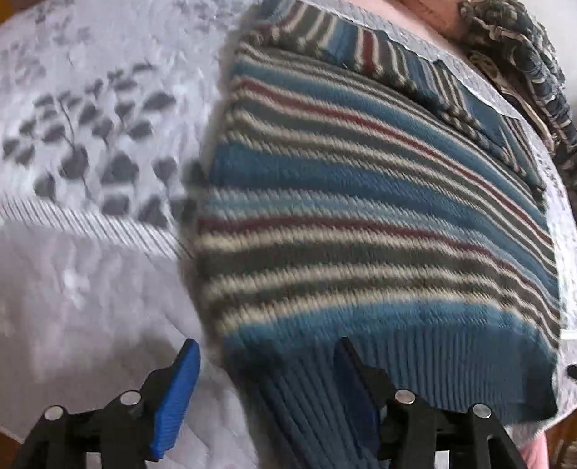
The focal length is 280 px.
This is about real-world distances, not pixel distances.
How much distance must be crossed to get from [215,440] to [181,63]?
29.8 cm

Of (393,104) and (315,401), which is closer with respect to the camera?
(315,401)

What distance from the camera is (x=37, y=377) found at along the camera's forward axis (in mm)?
93

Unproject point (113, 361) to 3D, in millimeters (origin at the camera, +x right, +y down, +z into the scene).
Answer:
(-93, 65, 115)

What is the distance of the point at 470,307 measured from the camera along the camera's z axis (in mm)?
194

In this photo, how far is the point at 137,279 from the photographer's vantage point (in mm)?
139

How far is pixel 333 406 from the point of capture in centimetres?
13.2

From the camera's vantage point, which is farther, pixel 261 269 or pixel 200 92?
pixel 200 92

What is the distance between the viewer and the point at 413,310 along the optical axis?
17.4 centimetres

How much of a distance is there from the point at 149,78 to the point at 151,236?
0.154 meters

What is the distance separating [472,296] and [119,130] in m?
0.311

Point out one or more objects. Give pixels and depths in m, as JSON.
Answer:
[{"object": "striped sweater", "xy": [379, 216], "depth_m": 0.195}, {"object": "pale grey quilt", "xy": [53, 242], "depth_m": 0.129}]

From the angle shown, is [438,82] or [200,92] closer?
[200,92]

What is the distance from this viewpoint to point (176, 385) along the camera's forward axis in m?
0.077

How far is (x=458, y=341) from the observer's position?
0.581 feet

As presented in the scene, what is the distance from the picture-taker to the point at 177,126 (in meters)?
0.183

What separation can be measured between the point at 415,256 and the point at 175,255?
165mm

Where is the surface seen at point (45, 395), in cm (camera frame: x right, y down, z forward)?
(-13.5, 8.5, 9.1)
